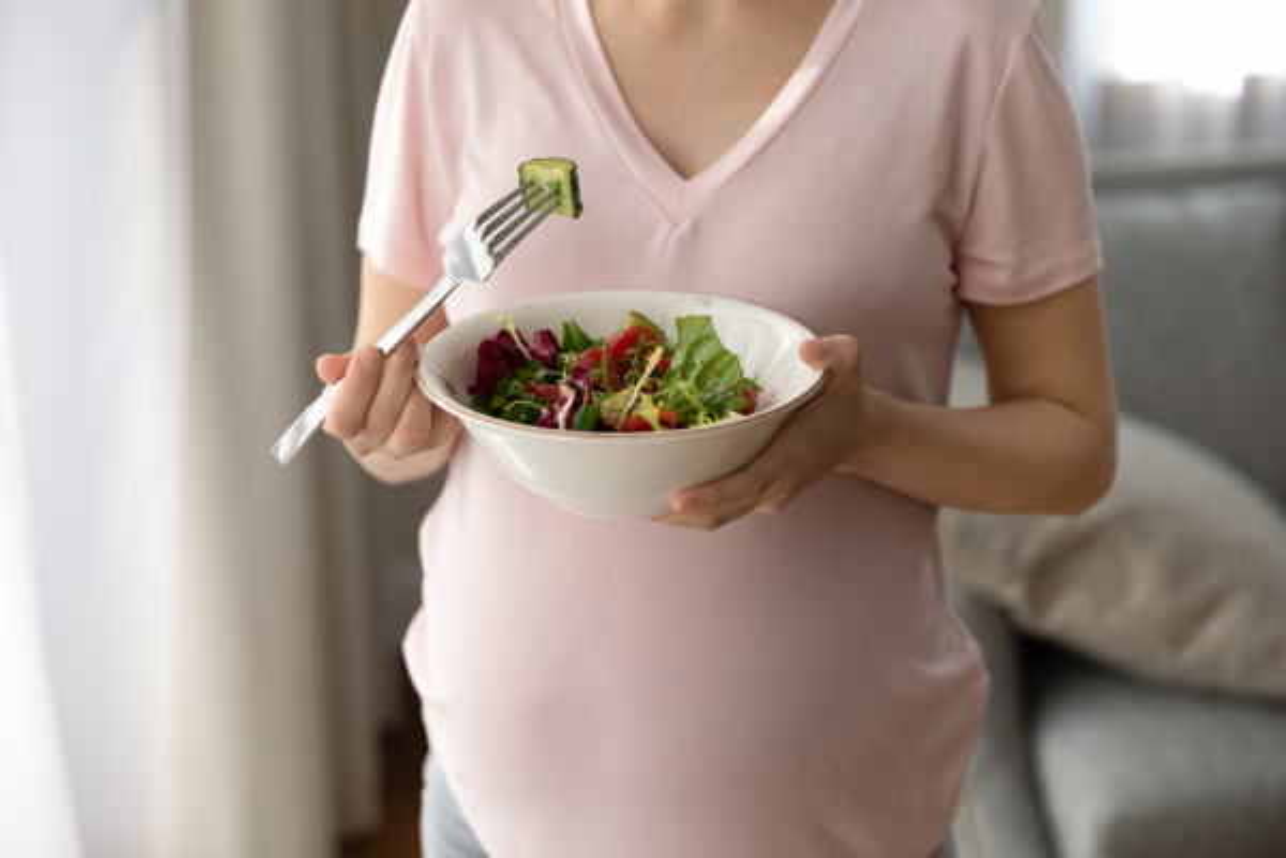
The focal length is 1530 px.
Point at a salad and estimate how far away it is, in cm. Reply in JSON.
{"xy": [611, 378], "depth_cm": 82.0}
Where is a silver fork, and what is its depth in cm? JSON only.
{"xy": [459, 269], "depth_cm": 80.9}
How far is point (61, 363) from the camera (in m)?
1.069
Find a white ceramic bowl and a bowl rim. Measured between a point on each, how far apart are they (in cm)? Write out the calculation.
White ceramic bowl: at (626, 455), depth ≈ 72.8 cm
Bowl rim: at (614, 436), depth ≈ 71.8 cm
Gap in the image plane ≈ 1.1 cm
Depth gap = 72.8 - 71.8 = 1.0 cm
Total distance = sqrt(gap in the image plane^2 + depth gap^2) = sqrt(1.1^2 + 1.0^2) = 1.5 cm
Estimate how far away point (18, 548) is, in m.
0.973
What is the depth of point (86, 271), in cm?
110.1
